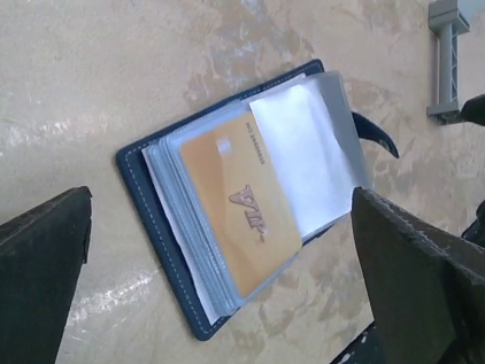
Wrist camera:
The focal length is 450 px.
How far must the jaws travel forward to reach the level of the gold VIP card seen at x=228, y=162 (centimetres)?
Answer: 6.0 cm
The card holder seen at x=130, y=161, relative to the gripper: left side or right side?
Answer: left
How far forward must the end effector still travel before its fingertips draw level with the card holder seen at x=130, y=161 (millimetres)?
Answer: 45 mm
